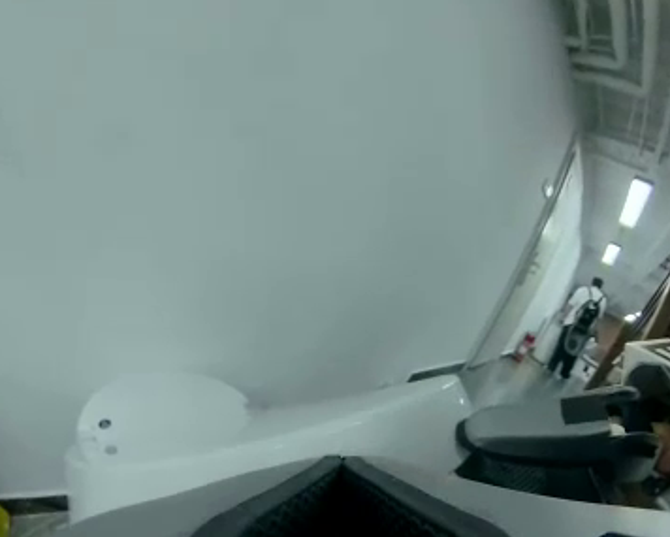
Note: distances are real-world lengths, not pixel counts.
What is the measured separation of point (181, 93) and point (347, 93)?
1.206 feet

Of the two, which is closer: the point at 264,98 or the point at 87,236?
the point at 87,236

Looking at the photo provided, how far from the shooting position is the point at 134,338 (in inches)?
20.28

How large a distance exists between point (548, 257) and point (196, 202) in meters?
3.054

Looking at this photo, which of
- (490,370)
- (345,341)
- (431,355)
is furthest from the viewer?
(490,370)

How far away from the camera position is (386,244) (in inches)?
37.05

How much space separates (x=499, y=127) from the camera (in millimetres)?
1131

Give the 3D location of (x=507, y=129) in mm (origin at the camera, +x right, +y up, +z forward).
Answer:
(786, 673, 1181)

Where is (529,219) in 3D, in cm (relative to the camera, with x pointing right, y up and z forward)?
(138.7, 39.4, 184.0)

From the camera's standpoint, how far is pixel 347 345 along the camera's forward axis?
1015mm

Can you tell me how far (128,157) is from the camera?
16.49 inches

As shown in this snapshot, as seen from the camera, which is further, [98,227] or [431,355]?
[431,355]

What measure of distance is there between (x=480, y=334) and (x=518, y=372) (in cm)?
150.9

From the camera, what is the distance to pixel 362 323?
3.344 ft

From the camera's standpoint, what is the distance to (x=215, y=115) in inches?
19.20

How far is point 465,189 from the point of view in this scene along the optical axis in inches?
44.79

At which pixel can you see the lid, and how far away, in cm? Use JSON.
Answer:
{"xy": [170, 409], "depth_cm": 46.6}

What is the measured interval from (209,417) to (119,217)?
1.372ft
